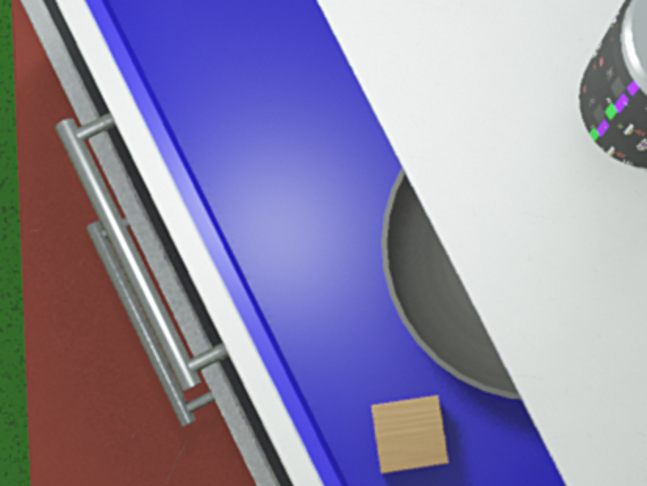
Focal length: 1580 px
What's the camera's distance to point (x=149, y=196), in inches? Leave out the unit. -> 44.8
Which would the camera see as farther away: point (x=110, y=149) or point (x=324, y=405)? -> point (x=110, y=149)
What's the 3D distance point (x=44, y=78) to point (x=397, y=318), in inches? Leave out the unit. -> 18.3
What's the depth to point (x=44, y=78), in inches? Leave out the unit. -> 50.2
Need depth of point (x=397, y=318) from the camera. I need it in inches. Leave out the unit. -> 36.8
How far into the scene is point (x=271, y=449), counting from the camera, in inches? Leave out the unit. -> 43.9
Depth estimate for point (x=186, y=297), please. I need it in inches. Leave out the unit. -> 44.0
